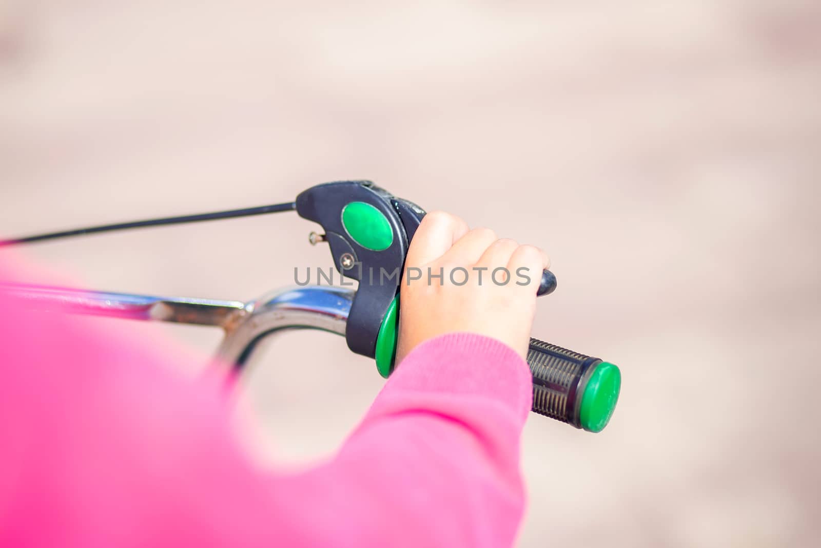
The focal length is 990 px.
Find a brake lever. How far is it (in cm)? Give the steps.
Pixel: (372, 257)
Endpoints: (343, 181), (392, 371)
Size in pixels = √((392 − 343)² + (371 − 181)²) = 196 px
True size ≈ 8.3 cm
Depth = focal length × true size / size in pixels = 990 × 8.3 / 196 = 41.9 cm
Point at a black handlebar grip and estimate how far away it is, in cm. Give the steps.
Pixel: (573, 386)
Endpoints: (527, 355), (612, 412)
Size in pixels = √((612 − 527)² + (412 − 355)²) = 102 px
True size ≈ 4.2 cm
Depth = focal length × true size / size in pixels = 990 × 4.2 / 102 = 40.8 cm
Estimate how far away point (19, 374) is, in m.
0.282
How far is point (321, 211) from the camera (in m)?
0.428
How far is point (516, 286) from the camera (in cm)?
40.1
